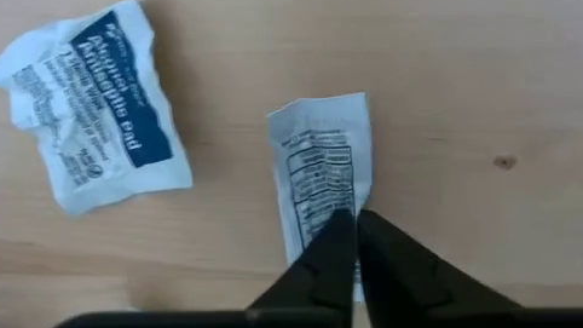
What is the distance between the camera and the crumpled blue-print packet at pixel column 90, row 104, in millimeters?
99 mm.
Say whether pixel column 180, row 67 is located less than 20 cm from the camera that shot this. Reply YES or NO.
YES.
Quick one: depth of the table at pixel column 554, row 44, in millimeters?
89 mm.
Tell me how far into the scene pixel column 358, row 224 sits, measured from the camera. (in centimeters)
9.7 cm.
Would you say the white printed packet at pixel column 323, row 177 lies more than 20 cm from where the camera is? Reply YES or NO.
NO.
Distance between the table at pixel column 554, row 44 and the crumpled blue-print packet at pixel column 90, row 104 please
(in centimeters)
11.4 cm.
